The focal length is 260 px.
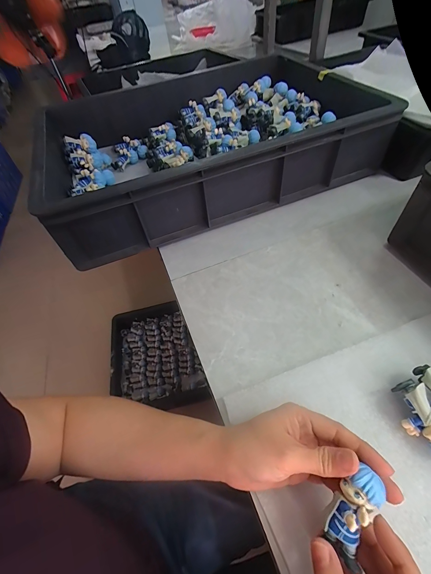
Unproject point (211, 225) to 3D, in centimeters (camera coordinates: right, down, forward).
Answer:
(-0.7, -10.6, 45.0)

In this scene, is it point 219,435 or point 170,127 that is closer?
point 219,435

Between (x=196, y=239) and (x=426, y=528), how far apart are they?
41.5 centimetres

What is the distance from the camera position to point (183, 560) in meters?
0.35

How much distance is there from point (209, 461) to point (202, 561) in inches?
11.08

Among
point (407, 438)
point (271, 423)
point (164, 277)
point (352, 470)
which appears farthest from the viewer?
point (164, 277)

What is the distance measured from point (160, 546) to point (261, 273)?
1.212ft

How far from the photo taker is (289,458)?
0.645ft

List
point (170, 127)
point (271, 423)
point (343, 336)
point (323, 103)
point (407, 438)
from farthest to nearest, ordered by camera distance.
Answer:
point (170, 127) > point (323, 103) > point (343, 336) > point (407, 438) > point (271, 423)

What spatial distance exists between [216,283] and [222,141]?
289 millimetres

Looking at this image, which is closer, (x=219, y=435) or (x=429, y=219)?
(x=219, y=435)

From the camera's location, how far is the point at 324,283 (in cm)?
37.0

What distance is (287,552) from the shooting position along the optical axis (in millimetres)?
210

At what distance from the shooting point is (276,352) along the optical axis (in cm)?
31.4

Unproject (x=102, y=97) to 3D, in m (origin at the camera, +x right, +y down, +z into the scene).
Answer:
(-0.246, -0.415, 0.574)

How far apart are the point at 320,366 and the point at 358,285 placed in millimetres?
142

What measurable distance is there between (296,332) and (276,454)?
159 millimetres

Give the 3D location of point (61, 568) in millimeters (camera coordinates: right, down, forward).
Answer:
(-108, 198, 184)

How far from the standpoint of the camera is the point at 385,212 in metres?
0.45

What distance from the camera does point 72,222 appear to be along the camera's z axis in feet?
1.10

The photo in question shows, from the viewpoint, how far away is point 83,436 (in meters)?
0.26

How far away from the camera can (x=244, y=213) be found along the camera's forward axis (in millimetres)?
464
